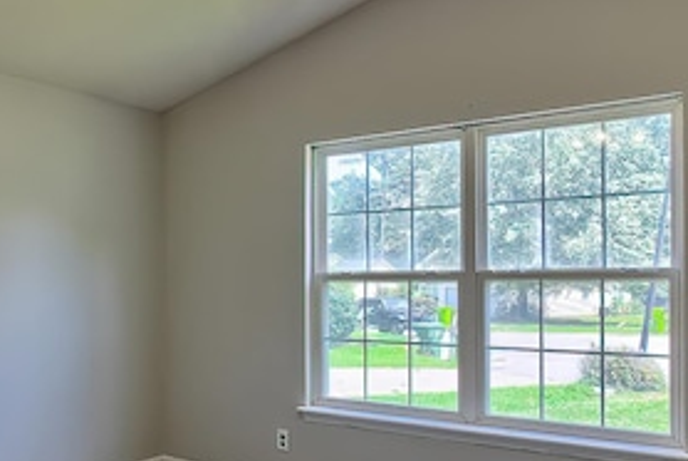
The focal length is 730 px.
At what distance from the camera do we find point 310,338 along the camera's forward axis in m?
4.09

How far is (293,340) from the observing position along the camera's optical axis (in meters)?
4.10

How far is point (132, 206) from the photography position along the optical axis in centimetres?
435

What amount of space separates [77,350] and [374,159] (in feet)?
6.38

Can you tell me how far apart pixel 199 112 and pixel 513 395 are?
2399 millimetres

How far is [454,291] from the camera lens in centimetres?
383

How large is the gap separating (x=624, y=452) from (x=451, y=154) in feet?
5.14

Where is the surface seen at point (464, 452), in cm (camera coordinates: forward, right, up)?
(361, 55, -107)

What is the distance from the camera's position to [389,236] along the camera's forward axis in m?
4.02

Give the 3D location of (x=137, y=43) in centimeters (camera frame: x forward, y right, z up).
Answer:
(364, -104, 93)

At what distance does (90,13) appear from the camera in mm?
3241

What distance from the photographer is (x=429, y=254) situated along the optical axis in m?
3.91

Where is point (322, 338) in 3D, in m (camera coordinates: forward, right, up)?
(4.12, -0.14, -0.61)

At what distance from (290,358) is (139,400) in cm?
103

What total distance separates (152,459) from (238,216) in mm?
1629

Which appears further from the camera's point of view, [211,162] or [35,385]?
[211,162]

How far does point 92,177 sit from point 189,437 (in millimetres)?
1706

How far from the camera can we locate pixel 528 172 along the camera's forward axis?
3737 mm

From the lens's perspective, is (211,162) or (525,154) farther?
(211,162)

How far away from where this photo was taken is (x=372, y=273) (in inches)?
158
